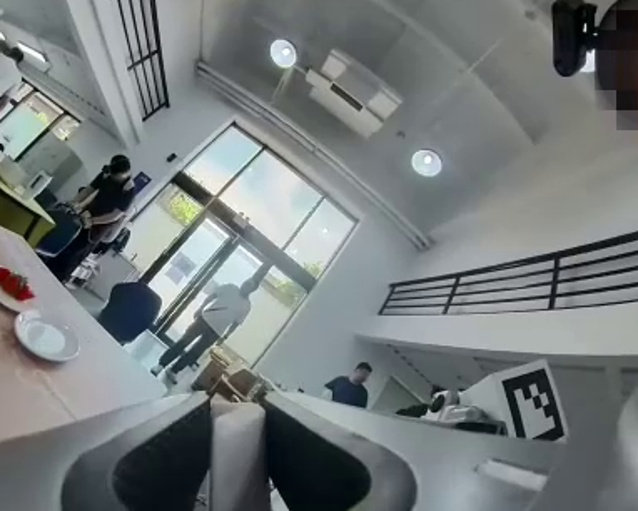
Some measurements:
The range from the camera to the spot at (251, 244) is 15 ft.
The spot at (229, 296) is at a depth of 10 ft.
Measured from the camera, the spot at (256, 222) is 15 ft away.
The spot at (67, 91) sits 9 ft from the camera.
In camera coordinates, the spot at (379, 353) has a depth of 16 ft.
